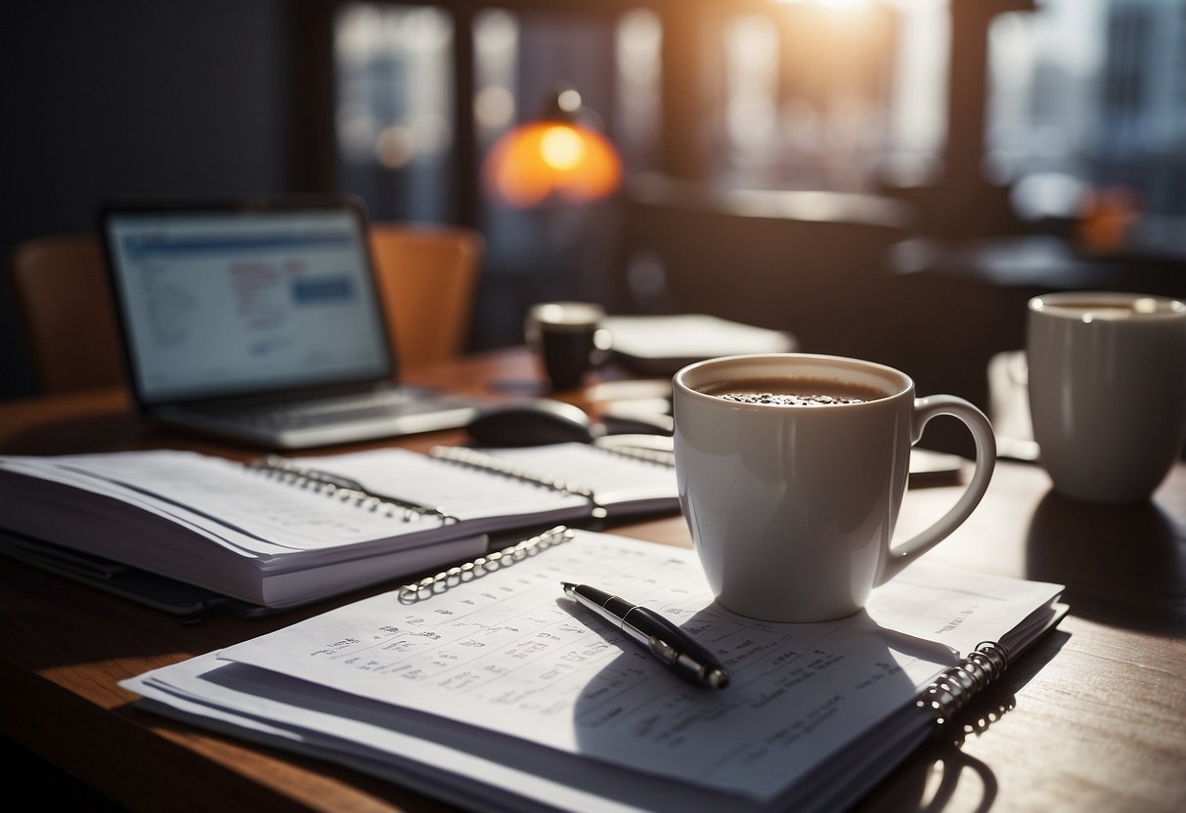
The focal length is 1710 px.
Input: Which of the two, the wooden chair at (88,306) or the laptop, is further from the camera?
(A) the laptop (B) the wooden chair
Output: (B) the wooden chair
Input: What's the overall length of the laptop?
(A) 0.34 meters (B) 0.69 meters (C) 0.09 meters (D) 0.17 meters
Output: (A) 0.34 meters
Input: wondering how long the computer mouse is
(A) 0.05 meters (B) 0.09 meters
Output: (B) 0.09 meters
